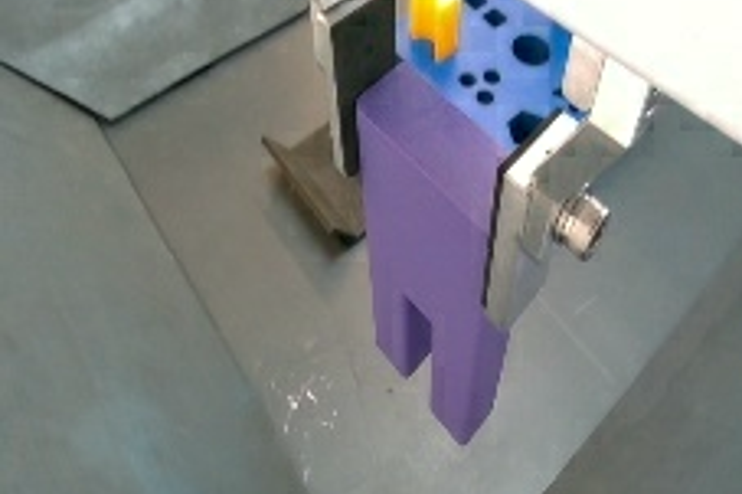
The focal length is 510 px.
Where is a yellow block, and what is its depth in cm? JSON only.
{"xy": [429, 14], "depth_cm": 54.2}
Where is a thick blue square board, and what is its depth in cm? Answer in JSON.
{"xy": [514, 50], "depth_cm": 57.7}
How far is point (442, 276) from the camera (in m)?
0.143
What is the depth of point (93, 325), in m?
0.367
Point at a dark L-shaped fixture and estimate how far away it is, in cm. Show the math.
Location: (315, 178)
Edges: (297, 140), (359, 237)
Span in pixels = sqrt((359 - 297)^2 + (237 - 140)^2) = 115 px
Actual span: about 12.1 cm
Distance from the camera = focal length * actual span / span in pixels = 510 * 12.1 / 115 = 53.7 cm
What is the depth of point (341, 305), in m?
0.475
